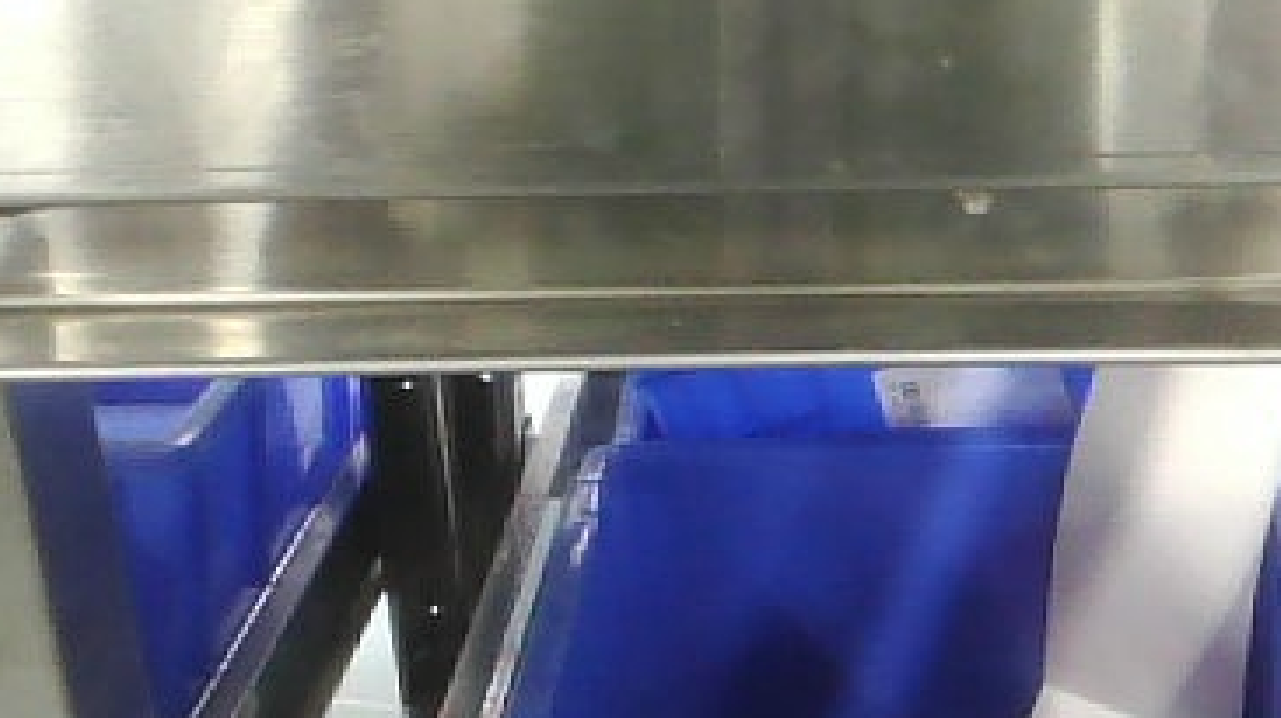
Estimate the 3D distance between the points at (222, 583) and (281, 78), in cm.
77.3
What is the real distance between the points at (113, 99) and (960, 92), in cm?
13.3
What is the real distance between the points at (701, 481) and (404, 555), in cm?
47.7
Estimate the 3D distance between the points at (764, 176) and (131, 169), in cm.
10.0
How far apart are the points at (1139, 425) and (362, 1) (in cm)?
65.6
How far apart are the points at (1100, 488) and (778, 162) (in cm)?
63.0
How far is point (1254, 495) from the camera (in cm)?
81.9
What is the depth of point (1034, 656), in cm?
90.5
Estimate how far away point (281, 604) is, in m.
1.042
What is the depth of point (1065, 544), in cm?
87.3
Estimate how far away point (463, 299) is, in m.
0.312
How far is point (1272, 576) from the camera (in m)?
0.813
